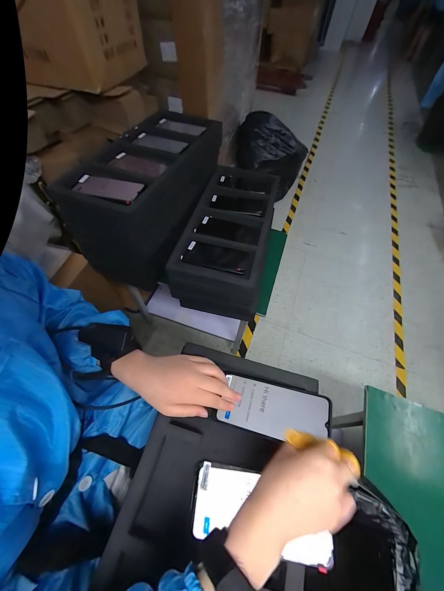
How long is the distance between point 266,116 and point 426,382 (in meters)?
1.904

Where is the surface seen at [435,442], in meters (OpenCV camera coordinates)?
(0.510, 0.351, 0.550)

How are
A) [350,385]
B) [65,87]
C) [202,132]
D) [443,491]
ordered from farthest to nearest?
1. [350,385]
2. [65,87]
3. [202,132]
4. [443,491]

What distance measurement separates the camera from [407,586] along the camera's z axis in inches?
13.95

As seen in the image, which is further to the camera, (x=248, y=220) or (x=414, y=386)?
(x=414, y=386)

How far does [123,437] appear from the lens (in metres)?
0.447

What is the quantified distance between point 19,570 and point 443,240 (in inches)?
89.04

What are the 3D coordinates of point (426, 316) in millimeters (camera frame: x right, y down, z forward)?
(1168, 121, 1312)

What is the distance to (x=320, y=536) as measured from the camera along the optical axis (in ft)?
0.852

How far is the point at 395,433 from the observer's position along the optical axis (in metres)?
0.549

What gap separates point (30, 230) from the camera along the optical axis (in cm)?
77.0

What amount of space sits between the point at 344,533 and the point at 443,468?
0.976 ft

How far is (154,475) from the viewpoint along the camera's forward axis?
1.013 feet

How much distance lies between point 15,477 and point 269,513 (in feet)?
0.783

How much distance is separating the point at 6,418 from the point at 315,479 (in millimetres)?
292

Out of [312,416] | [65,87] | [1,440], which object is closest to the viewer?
[1,440]

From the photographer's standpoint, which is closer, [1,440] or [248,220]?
[1,440]

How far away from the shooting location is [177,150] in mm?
646

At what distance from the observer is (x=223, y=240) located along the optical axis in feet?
2.018

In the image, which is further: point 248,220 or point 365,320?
point 365,320

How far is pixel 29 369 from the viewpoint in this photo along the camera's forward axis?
23.7 cm

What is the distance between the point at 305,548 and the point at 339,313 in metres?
1.216

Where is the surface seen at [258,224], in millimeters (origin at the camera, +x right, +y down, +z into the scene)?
(103, -200, 649)
